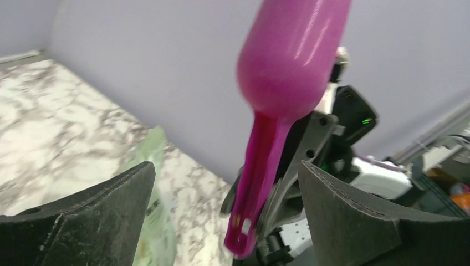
Tell me the sideways offset of the magenta scoop @ (286,59) relative to the end effector. (in millimeters) A rough figure will do. Write numbers in words. Answer: thirty-four millimetres right
How far to go forward till I'm level with the magenta scoop @ (286,59)? (in millimeters) A rough figure will do. Write numbers in words. Answer: thirty-five millimetres
